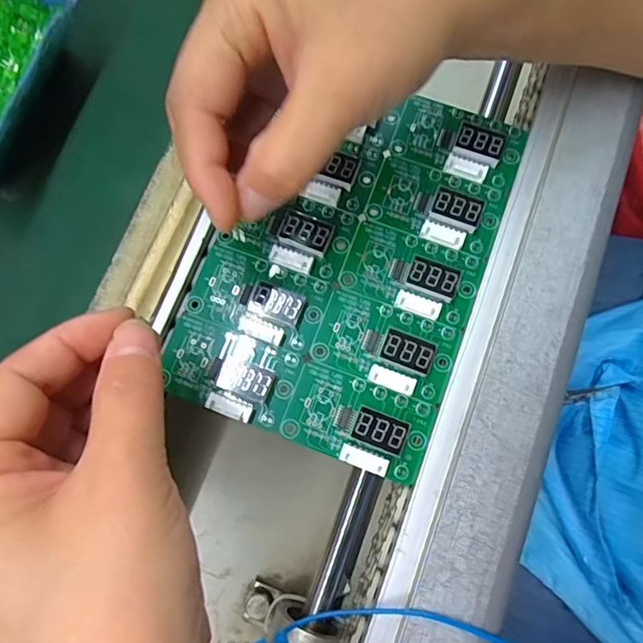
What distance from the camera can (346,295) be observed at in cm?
23.7

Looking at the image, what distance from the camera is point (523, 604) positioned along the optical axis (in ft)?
1.208

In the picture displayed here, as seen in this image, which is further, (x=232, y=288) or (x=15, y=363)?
(x=232, y=288)

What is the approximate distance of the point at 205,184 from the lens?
17.2 cm

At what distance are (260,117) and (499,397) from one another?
0.156 meters

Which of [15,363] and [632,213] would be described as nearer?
[15,363]

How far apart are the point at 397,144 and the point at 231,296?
112 millimetres

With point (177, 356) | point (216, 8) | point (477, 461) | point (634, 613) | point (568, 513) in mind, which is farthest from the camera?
point (568, 513)

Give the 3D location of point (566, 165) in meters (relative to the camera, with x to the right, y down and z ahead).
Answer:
(0.116, -0.074, 0.241)

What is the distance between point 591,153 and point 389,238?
0.342 feet

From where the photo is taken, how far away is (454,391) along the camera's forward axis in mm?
221

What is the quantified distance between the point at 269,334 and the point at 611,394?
10.08 inches

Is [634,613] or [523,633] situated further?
[523,633]

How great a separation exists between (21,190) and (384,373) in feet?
0.627

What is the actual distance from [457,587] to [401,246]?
0.482 ft

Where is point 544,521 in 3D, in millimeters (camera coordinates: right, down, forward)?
(160, 143, 364)

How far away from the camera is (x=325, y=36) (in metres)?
0.157

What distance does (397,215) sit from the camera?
0.805 feet

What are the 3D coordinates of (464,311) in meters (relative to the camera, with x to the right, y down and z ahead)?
(0.066, -0.004, 0.235)

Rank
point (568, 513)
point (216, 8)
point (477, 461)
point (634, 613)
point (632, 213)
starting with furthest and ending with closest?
point (632, 213) > point (568, 513) > point (634, 613) > point (477, 461) > point (216, 8)

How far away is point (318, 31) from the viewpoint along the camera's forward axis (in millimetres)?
157

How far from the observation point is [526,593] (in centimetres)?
36.6

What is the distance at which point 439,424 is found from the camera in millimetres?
220
